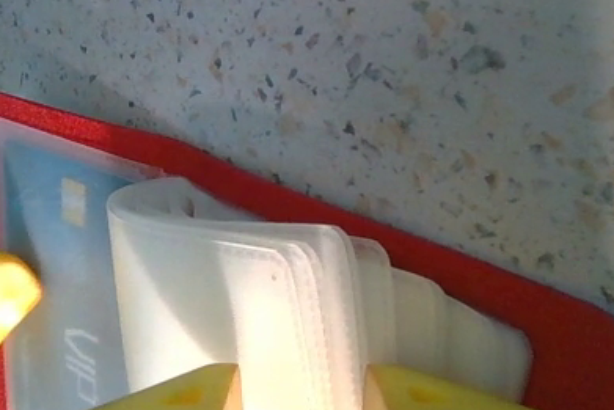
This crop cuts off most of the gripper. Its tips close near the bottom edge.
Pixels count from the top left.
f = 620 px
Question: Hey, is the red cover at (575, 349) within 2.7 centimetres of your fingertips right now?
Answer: no

